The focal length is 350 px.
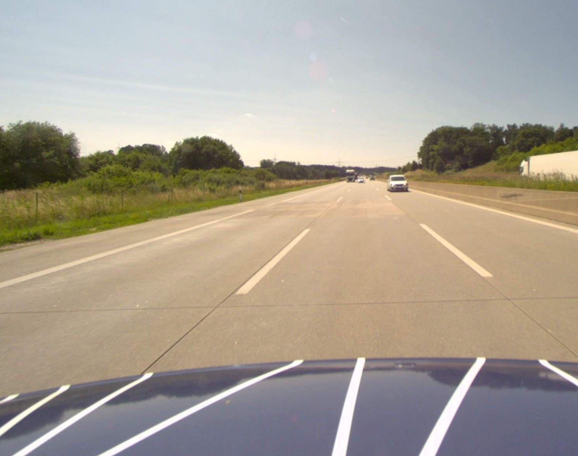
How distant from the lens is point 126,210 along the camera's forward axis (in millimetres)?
21205

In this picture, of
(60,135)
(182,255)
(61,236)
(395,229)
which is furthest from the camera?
(60,135)

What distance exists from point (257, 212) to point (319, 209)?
122 inches

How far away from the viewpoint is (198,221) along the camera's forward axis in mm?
15827

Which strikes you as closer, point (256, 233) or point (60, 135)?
point (256, 233)

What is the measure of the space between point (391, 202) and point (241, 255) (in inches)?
565

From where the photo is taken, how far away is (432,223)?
11.3 metres

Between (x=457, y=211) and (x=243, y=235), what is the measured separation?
29.4ft

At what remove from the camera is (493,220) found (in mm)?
11085

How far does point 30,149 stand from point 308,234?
76.3m

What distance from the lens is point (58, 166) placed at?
76.1m

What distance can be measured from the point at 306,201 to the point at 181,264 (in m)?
18.0

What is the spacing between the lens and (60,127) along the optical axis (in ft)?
244

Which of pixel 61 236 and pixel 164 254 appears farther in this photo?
pixel 61 236

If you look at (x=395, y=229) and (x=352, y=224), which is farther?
(x=352, y=224)

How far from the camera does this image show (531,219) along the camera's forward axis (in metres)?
10.6

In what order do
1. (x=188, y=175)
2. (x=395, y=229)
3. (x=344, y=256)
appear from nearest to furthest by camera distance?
(x=344, y=256) < (x=395, y=229) < (x=188, y=175)

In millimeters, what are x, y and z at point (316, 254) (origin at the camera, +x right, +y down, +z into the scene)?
(676, 562, 7921)

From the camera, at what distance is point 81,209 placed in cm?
1870

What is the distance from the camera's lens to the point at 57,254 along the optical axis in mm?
10127

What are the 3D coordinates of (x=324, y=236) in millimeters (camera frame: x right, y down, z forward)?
(1100, 239, 10239)

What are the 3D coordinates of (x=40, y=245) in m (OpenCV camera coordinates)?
(-7.01, 0.40, 12.32)

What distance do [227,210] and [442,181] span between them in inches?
656
